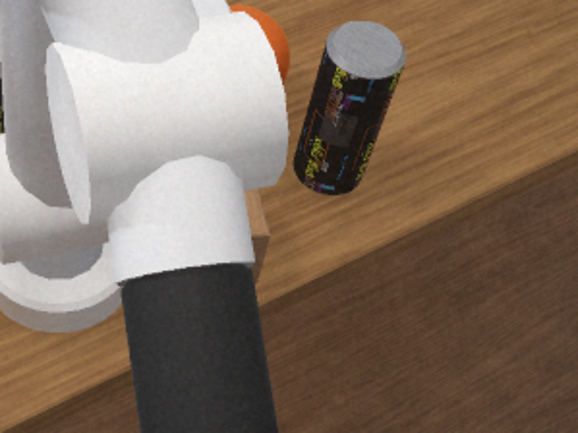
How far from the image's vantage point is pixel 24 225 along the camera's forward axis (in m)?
0.575

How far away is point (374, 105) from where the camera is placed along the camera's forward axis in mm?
689

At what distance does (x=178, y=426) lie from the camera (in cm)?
39.9

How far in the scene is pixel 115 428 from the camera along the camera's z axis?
132.4cm

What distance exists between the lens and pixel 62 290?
0.642 meters

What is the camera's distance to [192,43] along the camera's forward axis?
16.46 inches

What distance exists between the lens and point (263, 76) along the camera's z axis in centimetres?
41.9
